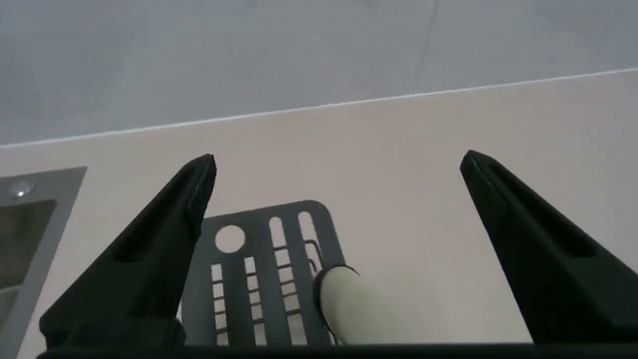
Question: what depth is pixel (187,41) at
[cm] Number only.
Answer: 43.6

Question: Report the depth value at pixel (41,102). [cm] Number only.
Answer: 47.2

Question: the depth at pixel (329,32) in cm? Number only.
Answer: 44.8

Question: Does pixel (231,58) lie beyond 20 centimeters of the camera? True or false?
Answer: true

Question: What's the range from the camera to pixel (159,107) in cm? Number only.
Answer: 49.7

Question: From where this photo was taken, how far away is pixel (68,70) in cm? Number only.
Answer: 44.6

Question: Range to pixel (72,82) in cm? Number only.
Answer: 45.7

